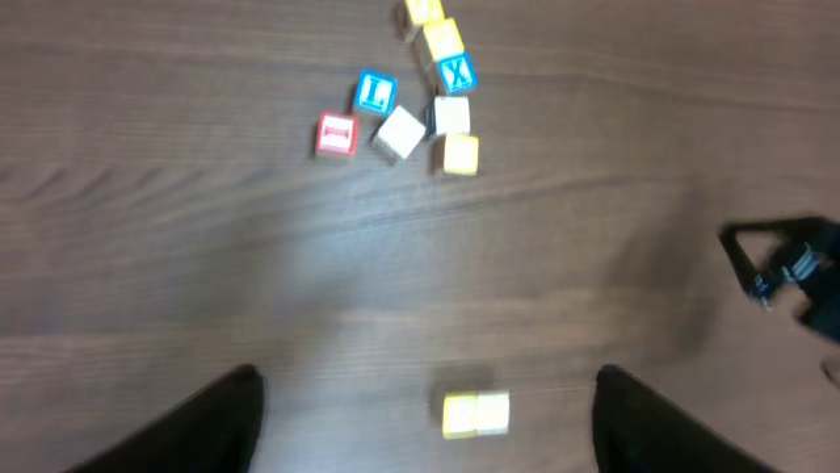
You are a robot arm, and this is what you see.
Query: is the gripper more than 1 cm off target relative to the pale wooden cube at (448, 120)? Answer yes or no.
Result: yes
Query: Based on the photo, which is closer to the gripper's fingertips: the blue block at (456, 71) or the red block at (336, 124)?
Result: red block
Query: fingertips past the pale wooden cube at (448, 120) after moving the gripper 50 cm forward? Answer yes or no.
Result: yes
